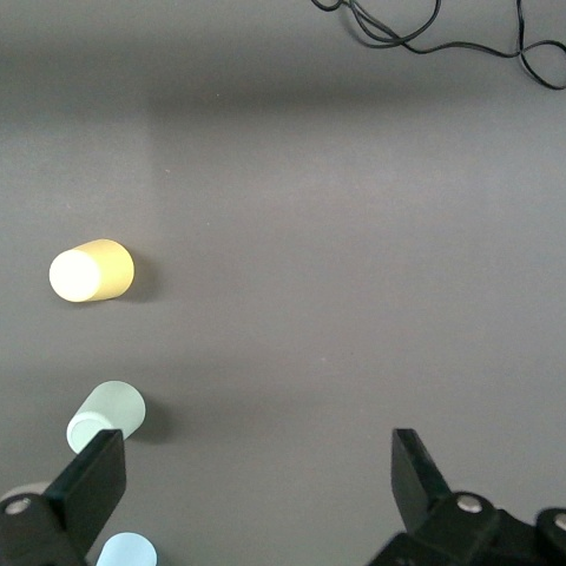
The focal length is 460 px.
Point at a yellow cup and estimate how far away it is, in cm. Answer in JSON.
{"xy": [91, 271], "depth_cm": 49.0}
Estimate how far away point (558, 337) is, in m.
0.596
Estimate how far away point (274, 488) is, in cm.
61.8
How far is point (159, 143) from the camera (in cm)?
55.9
